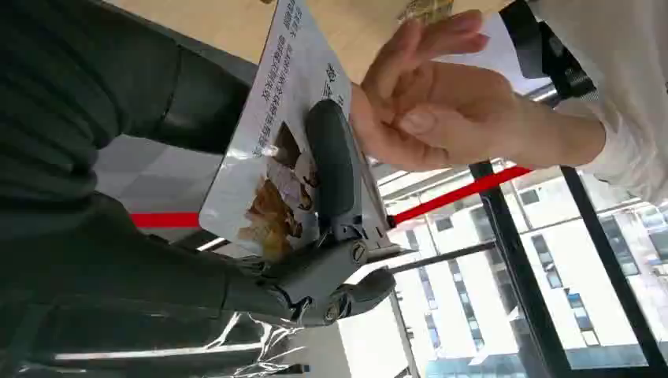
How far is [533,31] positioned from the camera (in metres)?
0.80

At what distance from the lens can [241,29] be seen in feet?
1.32

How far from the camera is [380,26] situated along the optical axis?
477 millimetres

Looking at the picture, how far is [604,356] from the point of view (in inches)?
90.05

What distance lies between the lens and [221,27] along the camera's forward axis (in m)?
0.39

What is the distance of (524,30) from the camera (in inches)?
31.46

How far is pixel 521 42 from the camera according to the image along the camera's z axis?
2.691 feet
